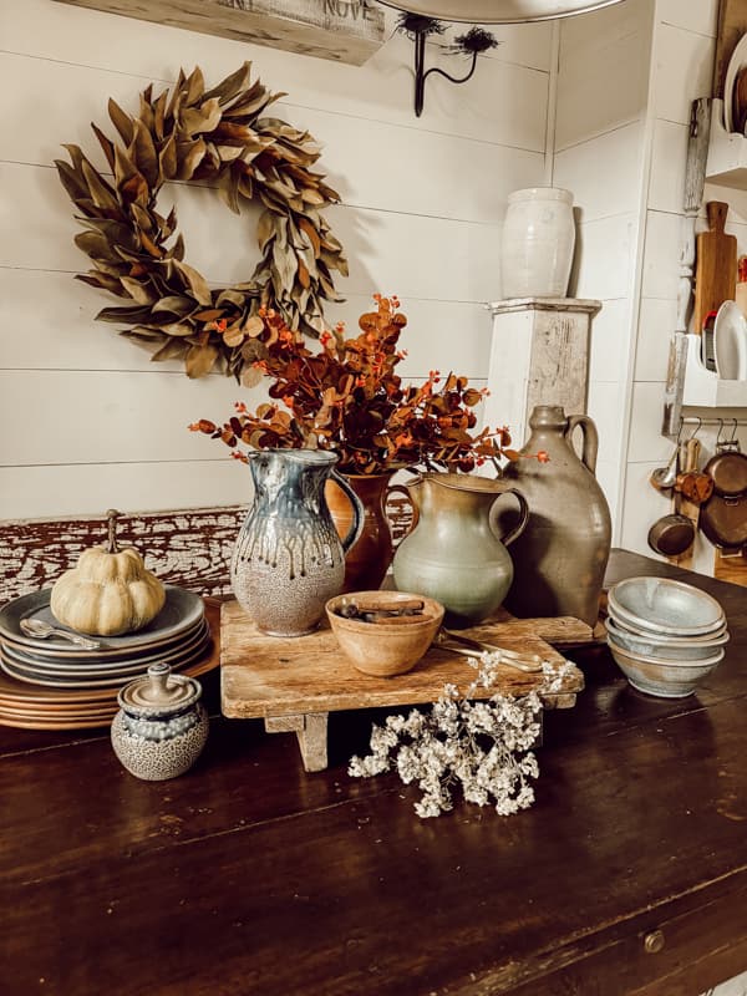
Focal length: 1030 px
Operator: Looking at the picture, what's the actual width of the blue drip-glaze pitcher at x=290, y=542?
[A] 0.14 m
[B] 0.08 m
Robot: A
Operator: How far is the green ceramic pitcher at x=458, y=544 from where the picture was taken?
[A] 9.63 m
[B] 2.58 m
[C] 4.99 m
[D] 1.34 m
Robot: D
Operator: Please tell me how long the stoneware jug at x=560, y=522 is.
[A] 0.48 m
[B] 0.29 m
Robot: B
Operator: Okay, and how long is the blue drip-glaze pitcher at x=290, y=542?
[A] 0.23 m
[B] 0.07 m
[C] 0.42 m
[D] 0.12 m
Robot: A
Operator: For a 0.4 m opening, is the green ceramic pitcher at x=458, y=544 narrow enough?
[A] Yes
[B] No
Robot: A
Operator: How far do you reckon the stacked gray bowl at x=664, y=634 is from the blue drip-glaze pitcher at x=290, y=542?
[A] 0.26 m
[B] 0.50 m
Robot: B
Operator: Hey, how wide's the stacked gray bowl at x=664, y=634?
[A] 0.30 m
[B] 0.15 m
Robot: B
